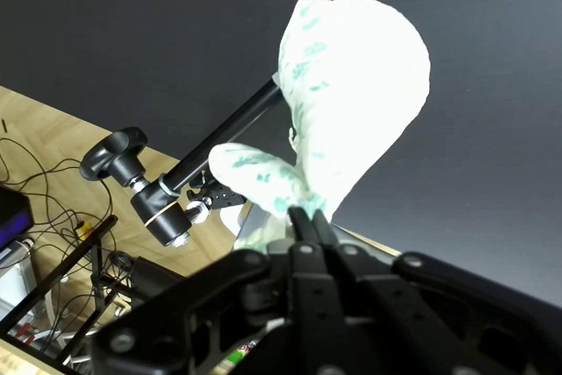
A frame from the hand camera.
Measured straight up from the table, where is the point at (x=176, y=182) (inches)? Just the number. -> 8.5
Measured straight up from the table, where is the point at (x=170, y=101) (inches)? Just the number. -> 0.0
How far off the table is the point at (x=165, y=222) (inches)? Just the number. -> 9.3
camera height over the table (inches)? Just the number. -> 18.3
